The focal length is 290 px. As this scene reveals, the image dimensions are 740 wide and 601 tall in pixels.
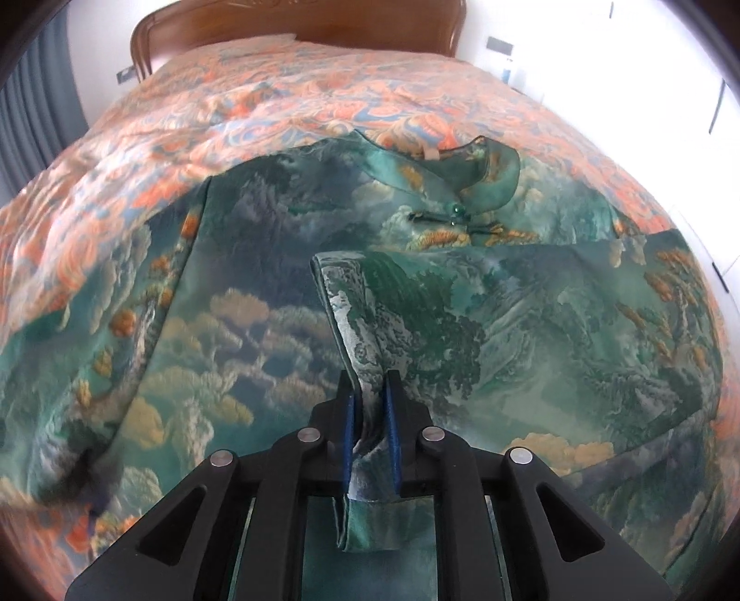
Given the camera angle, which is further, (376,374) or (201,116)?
(201,116)

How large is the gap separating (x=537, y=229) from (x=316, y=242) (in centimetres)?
16.9

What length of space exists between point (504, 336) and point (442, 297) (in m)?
0.037

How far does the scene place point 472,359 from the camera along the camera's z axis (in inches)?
4.72

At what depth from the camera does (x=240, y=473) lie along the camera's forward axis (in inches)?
2.39

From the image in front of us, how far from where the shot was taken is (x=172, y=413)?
10.3 cm

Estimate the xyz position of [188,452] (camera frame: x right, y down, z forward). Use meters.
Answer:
(-0.079, 0.066, 0.095)

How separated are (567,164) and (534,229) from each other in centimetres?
25.0

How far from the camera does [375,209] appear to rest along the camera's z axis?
0.170 m

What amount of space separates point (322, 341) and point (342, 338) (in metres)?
0.022

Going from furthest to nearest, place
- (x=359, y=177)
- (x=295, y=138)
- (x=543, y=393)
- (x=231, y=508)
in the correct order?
(x=295, y=138) > (x=359, y=177) > (x=543, y=393) > (x=231, y=508)

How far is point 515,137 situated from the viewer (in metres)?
0.351

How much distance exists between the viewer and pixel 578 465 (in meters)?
0.095

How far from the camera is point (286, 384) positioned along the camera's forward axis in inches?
4.74

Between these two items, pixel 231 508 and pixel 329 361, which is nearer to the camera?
pixel 231 508

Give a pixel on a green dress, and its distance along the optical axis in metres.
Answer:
[486, 315], 0.132 metres

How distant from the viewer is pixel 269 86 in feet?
1.443

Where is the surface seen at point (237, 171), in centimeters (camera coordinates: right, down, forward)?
(-9.4, -9.7, 17.4)
